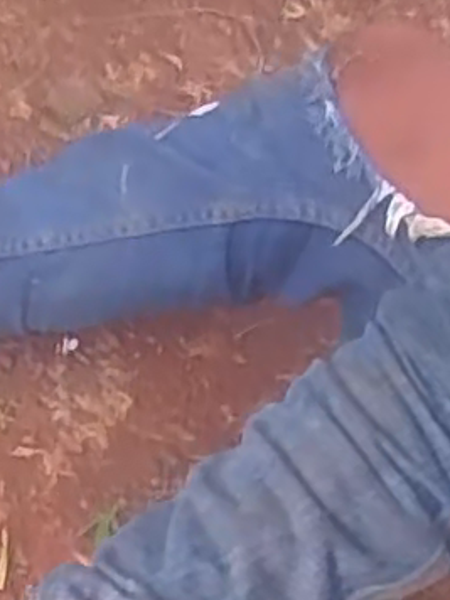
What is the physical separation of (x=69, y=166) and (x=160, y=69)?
248mm

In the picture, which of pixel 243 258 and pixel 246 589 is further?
pixel 243 258

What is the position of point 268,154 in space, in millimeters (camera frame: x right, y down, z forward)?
(24, -78, 581)

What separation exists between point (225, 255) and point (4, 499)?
0.228 metres

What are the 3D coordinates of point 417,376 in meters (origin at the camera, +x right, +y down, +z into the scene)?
(0.070, 0.028, 0.385)

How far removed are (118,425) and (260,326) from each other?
124 millimetres

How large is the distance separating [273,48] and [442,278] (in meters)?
0.514

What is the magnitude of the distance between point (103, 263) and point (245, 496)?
0.275 meters

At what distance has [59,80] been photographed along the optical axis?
0.844m

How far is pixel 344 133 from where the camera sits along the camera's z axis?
0.562 meters

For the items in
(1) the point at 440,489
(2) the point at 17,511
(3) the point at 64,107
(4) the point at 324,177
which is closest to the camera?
(1) the point at 440,489

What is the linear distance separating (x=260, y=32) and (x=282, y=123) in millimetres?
316

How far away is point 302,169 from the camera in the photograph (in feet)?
1.876

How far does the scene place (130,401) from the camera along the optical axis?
722 millimetres

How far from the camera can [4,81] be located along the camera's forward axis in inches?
33.20

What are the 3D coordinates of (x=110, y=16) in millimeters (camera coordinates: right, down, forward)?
(-94, -231, 881)

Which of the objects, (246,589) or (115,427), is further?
(115,427)

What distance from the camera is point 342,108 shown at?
0.566m

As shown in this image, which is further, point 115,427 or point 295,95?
point 115,427

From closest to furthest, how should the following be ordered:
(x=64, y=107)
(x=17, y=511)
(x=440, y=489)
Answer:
(x=440, y=489) → (x=17, y=511) → (x=64, y=107)

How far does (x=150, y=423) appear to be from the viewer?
719 millimetres

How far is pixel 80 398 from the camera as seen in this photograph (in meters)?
0.717

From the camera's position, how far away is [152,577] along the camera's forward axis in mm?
342
